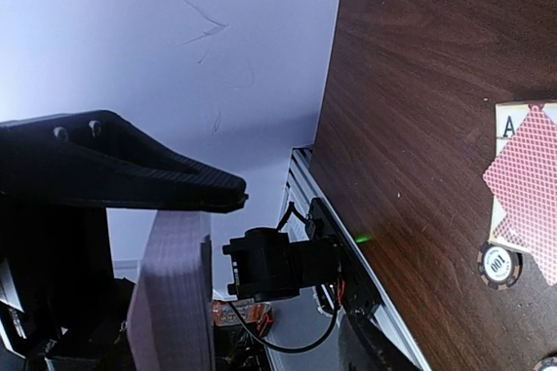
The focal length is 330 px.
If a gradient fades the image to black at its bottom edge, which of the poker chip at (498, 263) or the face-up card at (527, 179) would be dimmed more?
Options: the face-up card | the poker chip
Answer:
the poker chip
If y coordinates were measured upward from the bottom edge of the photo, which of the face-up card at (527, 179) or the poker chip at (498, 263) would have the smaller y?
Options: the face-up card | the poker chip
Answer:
the poker chip
